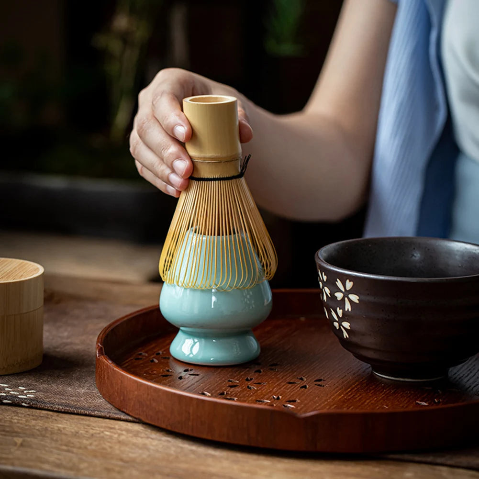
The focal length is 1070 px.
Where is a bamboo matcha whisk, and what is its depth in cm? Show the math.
Pixel: (216, 208)
Edges: (210, 94), (219, 289)
Span in the image = sqrt((219 - 210)**2 + (289 - 94)**2) = 195 px
Actual span ~ 10.7 cm
Depth = focal length * actual span / span in the image = 1070 * 10.7 / 195 = 58.7 cm
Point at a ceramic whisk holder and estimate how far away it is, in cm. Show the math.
Pixel: (216, 306)
Edges: (212, 365), (220, 236)
Span in the image = sqrt((220 - 212)**2 + (365 - 236)**2) = 129 px
Actual span ~ 7.1 cm
Depth = focal length * actual span / span in the image = 1070 * 7.1 / 129 = 58.9 cm
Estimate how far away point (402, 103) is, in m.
0.866
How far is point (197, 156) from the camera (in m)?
0.584
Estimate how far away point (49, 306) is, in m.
0.722
